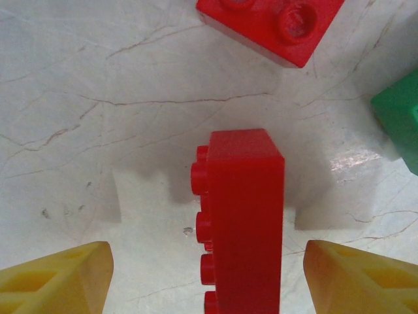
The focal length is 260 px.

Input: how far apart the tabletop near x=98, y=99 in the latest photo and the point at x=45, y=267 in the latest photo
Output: about 55 millimetres
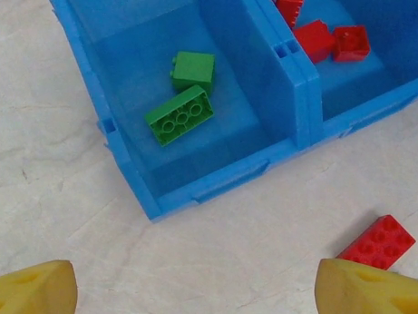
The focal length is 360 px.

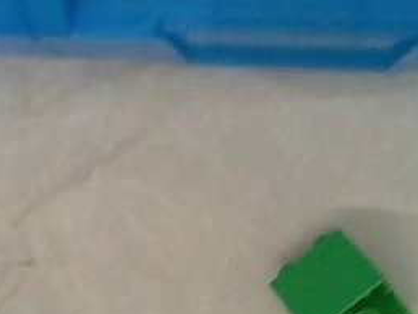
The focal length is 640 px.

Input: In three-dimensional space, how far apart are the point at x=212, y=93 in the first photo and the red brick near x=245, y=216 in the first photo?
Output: about 44 millimetres
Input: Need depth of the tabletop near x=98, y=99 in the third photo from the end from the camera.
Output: about 90 millimetres
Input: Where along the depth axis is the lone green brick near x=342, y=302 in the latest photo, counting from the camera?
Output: about 205 millimetres
